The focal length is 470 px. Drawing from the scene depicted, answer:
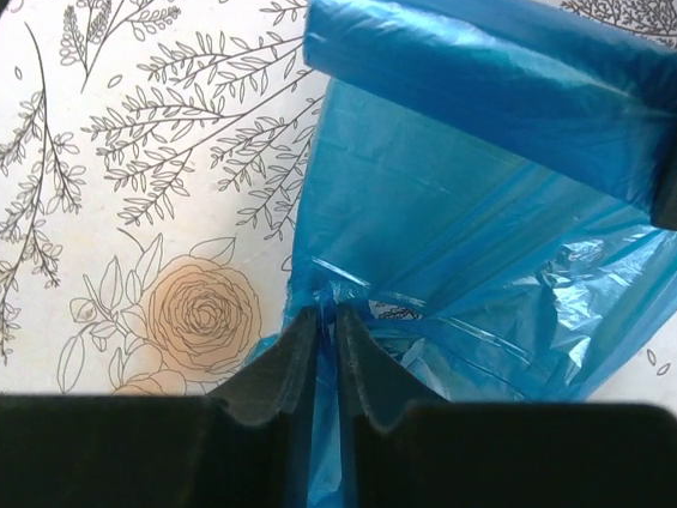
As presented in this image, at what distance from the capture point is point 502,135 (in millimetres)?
87

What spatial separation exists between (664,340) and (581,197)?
6.0 cm

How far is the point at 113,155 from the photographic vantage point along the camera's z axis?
15.5cm

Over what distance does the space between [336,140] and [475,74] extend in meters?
0.053

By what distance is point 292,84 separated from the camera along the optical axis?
0.496ft

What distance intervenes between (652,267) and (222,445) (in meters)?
0.131

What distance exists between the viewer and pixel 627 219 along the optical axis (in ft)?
0.417

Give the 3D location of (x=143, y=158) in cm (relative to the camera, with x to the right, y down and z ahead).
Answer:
(-6.5, -3.2, 15.4)

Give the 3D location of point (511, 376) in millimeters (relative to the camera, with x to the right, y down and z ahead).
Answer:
(52, 37, 142)

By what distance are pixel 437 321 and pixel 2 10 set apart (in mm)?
176

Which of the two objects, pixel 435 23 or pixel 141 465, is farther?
pixel 435 23

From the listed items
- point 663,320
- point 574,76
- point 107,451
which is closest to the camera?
point 107,451

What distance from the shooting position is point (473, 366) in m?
0.142

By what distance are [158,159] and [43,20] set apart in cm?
6.1

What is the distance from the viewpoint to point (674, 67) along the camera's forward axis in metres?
0.076

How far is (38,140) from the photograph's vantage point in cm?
15.6

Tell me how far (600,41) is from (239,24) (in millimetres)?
113

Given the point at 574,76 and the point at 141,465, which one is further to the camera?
the point at 574,76

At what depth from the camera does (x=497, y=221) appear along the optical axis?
0.132 m

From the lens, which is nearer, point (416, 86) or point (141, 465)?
point (141, 465)

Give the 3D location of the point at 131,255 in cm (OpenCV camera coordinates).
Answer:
(-6.9, 0.1, 15.5)

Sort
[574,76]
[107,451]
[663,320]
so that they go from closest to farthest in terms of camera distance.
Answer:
1. [107,451]
2. [574,76]
3. [663,320]

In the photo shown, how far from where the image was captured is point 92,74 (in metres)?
0.154
